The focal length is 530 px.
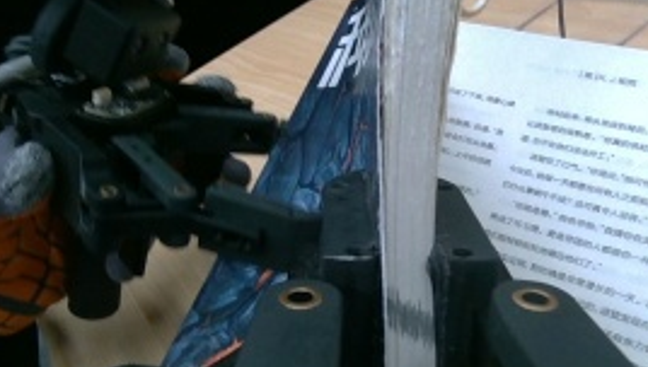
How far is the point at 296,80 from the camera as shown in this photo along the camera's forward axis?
45.3 cm

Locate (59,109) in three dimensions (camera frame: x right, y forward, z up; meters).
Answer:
(-0.097, 0.195, 0.027)

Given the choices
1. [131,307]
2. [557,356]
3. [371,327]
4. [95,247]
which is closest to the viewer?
[557,356]

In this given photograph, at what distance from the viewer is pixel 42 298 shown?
239 millimetres

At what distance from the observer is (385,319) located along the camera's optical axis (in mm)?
75

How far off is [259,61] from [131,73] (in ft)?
1.025

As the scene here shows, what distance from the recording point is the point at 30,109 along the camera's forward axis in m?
0.191

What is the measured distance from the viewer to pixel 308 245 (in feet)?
0.542

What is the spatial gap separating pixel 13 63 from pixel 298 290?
187 millimetres

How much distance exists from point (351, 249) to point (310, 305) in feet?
0.044

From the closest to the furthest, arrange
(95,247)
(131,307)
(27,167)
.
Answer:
(95,247) < (27,167) < (131,307)

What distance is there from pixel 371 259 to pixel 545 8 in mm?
386

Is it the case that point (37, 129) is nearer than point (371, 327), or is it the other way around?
point (371, 327)

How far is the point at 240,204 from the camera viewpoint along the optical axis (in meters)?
0.165

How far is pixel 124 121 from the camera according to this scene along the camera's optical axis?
199 mm

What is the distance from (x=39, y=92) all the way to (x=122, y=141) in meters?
0.042

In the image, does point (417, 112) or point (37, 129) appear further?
point (37, 129)

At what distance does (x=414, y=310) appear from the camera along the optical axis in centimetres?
7.6

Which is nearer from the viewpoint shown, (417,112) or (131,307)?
(417,112)

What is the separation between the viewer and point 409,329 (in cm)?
7.6

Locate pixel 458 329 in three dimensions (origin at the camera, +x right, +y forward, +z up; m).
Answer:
(0.020, 0.076, -0.021)

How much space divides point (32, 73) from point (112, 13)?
4.4 centimetres

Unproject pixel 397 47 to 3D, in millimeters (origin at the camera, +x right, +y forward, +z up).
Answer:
(10, 74, 19)
